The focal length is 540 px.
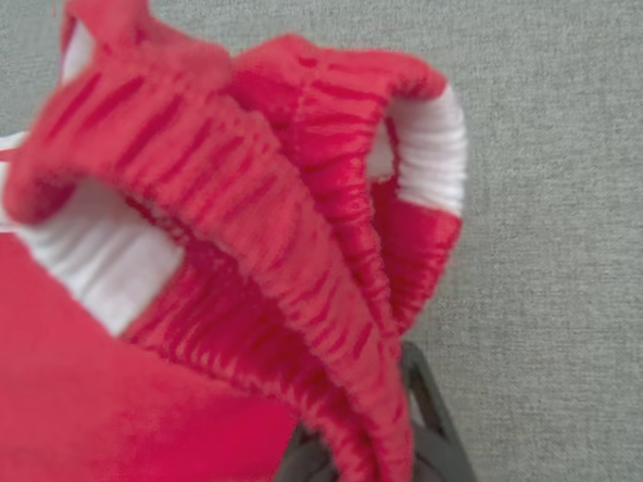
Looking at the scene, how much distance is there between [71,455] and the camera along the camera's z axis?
16.2 centimetres

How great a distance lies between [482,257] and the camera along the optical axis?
0.153 metres

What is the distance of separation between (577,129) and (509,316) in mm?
61

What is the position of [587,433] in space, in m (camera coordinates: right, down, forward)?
(0.070, 0.050, 0.130)

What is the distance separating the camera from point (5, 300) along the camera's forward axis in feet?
0.620

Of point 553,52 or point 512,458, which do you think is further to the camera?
point 553,52

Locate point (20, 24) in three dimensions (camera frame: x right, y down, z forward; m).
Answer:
(-0.132, -0.094, 0.258)

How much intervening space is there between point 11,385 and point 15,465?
0.025m

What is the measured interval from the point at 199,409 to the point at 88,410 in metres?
0.039

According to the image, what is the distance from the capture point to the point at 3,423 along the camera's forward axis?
0.173m

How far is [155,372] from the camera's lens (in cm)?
16.0

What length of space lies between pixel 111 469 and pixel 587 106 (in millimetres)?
180

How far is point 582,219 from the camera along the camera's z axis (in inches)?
5.87

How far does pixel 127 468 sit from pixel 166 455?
0.014 metres

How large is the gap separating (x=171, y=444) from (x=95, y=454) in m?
0.026

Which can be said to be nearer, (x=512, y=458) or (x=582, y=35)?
(x=512, y=458)

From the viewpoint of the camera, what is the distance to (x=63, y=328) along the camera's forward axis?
0.578 ft

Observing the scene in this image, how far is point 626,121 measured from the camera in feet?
0.512

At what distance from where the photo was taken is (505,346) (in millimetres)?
143

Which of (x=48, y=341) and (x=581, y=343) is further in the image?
(x=48, y=341)

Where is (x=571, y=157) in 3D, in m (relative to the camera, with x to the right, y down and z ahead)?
(0.074, -0.025, 0.157)
